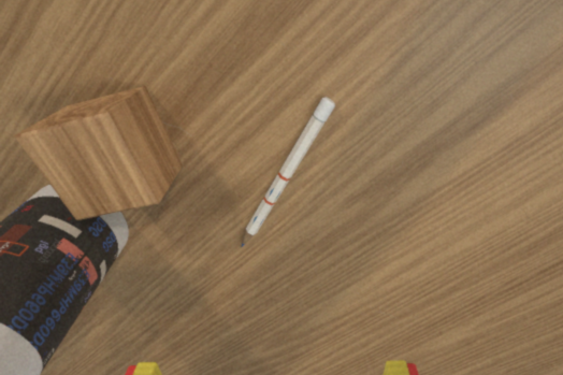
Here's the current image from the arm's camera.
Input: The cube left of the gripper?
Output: Yes.
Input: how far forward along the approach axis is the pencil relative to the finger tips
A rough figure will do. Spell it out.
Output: Ten centimetres.
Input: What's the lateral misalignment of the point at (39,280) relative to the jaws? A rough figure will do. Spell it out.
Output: Ten centimetres left.
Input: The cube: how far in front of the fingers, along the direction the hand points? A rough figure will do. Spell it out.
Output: Seven centimetres.
